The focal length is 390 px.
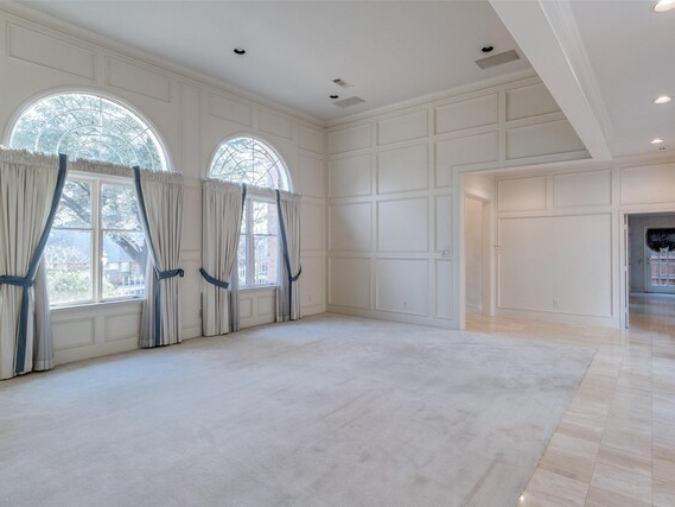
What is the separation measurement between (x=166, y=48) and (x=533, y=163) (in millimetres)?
5139

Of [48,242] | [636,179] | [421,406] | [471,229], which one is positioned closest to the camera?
[421,406]

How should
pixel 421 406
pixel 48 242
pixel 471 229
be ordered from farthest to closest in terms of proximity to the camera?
pixel 471 229 → pixel 48 242 → pixel 421 406

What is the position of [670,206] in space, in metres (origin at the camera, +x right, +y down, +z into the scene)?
(5.12, -0.73, 5.79)

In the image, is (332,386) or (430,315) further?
(430,315)

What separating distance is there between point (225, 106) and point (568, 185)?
19.2 ft

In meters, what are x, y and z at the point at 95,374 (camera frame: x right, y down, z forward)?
(-2.50, 1.25, 4.15)

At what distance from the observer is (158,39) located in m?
4.81

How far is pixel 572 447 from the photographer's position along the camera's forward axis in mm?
2542

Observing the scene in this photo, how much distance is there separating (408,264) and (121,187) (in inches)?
175

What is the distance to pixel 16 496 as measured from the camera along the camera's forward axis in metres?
2.16

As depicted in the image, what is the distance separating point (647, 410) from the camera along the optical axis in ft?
10.1

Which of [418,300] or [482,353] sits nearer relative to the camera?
[482,353]

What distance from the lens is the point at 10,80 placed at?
419 centimetres

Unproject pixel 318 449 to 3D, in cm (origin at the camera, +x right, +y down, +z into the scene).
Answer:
(-12, 129, 257)

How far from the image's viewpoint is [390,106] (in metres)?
6.79

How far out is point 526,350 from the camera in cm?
486

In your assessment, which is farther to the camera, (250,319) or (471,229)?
(471,229)

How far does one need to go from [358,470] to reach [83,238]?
13.9 ft

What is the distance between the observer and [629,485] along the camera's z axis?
214 cm

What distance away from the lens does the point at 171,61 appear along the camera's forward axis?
17.6ft

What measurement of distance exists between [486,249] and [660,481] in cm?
548

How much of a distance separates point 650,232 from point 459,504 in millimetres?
13631
